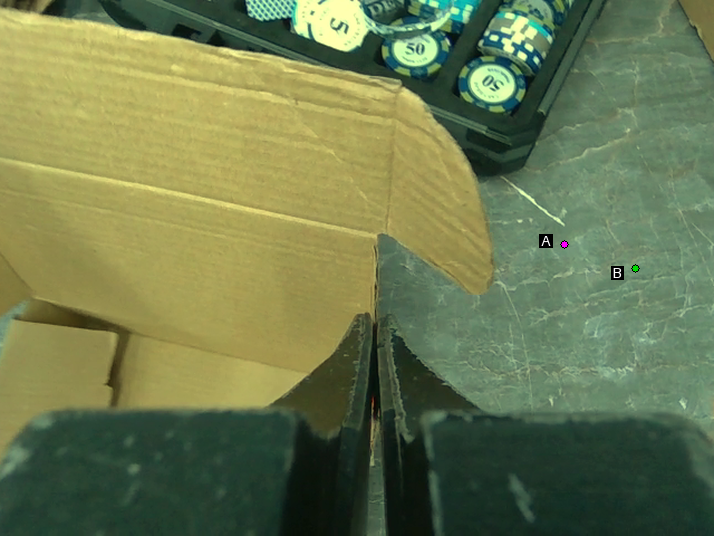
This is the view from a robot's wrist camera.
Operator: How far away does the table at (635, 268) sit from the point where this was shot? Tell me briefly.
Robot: Roughly 0.287 m.
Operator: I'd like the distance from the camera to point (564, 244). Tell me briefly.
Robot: Estimated at 0.297 m.
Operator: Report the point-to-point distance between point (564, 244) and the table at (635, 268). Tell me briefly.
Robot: Around 0.044 m.
